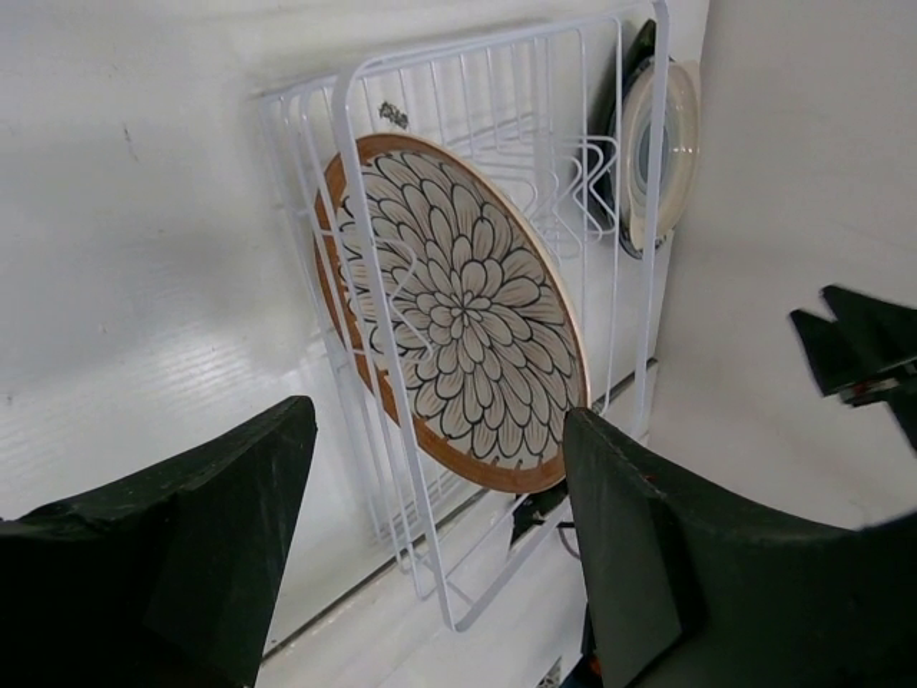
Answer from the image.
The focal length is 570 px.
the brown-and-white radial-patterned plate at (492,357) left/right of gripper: right
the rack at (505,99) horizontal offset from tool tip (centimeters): right by 4.2
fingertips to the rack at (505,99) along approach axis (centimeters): 37.7
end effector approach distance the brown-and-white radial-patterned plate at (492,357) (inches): 4.6
